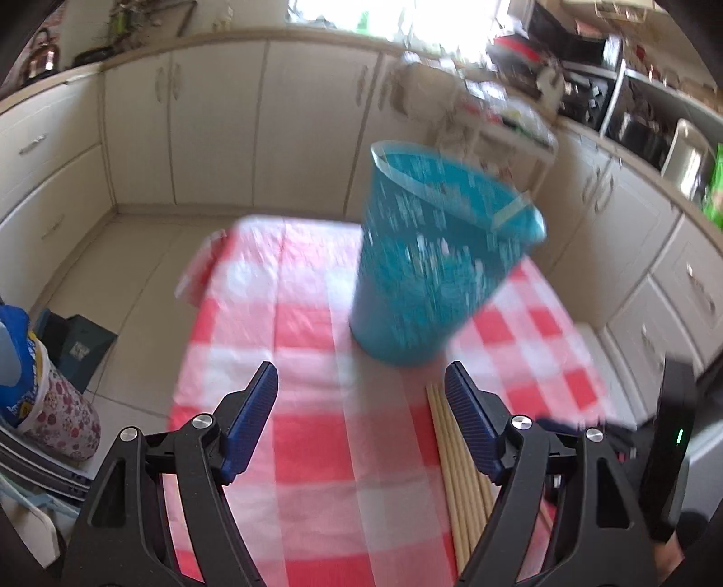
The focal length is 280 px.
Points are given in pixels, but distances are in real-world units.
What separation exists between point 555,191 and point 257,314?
1.124 m

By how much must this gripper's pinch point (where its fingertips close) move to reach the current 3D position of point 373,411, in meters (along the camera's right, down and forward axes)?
(0.011, 0.060, 0.080)

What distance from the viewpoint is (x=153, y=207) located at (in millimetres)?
959

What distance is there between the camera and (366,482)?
166mm

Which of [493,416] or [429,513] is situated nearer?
[493,416]

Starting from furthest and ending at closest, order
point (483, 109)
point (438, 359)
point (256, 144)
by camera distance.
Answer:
point (256, 144) > point (483, 109) > point (438, 359)

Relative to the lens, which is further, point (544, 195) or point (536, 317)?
point (544, 195)

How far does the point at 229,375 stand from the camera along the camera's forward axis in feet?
0.661

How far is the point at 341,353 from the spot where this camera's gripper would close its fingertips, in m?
0.117

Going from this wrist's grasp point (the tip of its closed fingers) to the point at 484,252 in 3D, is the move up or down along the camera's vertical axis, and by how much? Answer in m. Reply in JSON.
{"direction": "up", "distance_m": 0.058}

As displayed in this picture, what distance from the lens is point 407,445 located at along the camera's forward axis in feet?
0.637

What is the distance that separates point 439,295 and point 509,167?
980 millimetres

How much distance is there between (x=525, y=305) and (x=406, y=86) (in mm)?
715

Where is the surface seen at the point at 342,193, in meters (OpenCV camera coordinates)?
(-0.066, -0.387, 1.031)

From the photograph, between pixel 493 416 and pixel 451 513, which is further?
pixel 451 513

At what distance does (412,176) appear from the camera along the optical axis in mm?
228

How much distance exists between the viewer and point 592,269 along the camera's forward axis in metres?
0.680

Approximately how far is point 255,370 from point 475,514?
0.706 feet

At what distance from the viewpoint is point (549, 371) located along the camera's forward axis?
0.274 metres

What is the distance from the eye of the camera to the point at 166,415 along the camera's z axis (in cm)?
50.5

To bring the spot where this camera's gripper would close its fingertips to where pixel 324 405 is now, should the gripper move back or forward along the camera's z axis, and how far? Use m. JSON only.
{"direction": "forward", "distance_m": 0.075}

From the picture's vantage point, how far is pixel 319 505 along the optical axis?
5.76 inches

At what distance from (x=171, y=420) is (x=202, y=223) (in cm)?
108.4

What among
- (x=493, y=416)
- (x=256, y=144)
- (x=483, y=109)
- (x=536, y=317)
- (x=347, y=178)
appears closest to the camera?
(x=493, y=416)

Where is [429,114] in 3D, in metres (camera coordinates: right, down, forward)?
(0.214, -0.546, 0.704)

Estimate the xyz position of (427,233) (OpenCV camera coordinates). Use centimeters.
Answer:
(3.8, -3.4, 15.0)

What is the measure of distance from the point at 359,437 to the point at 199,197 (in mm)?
1147
